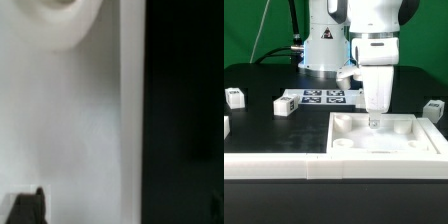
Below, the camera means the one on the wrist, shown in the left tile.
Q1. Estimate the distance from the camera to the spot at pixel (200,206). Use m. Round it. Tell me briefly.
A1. 0.10 metres from the camera.

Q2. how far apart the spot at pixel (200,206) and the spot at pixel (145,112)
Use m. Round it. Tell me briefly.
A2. Just about 0.04 metres.

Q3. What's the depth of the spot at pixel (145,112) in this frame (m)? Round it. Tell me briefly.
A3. 0.09 metres.

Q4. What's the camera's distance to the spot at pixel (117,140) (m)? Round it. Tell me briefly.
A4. Maybe 0.09 metres.

